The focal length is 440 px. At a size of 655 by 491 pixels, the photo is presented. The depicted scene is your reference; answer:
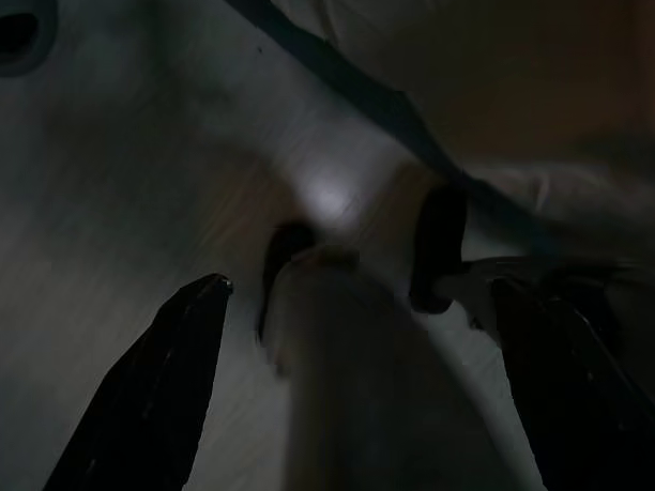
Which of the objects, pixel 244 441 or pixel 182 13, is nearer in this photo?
pixel 182 13

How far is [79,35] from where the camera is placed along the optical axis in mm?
510

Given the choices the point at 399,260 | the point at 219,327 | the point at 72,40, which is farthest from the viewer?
the point at 399,260

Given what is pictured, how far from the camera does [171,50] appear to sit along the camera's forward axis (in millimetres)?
529

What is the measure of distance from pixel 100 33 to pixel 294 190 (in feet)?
0.97

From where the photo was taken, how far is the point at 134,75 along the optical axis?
53.0cm

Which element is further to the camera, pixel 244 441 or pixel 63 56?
pixel 244 441

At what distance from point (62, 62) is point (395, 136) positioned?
417mm

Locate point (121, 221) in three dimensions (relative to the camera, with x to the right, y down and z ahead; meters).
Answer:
(-0.270, -0.031, 0.572)

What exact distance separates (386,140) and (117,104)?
0.34 metres

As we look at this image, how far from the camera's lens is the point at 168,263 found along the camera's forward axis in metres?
0.60

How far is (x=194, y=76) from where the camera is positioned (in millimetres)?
539

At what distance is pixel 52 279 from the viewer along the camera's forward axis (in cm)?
57.7

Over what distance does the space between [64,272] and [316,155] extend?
1.203 ft

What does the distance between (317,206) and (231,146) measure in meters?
0.14

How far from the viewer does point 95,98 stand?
0.53 m

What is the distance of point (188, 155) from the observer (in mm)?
563

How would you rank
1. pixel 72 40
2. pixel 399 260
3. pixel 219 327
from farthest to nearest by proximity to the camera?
pixel 399 260 > pixel 72 40 > pixel 219 327

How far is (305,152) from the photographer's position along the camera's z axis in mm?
578

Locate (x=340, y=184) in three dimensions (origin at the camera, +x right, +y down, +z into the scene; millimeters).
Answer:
(18, -83, 594)

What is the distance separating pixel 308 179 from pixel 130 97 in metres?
0.24

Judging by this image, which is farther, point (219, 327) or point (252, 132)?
point (252, 132)

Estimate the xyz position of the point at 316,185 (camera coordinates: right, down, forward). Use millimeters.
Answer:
(-15, -81, 593)
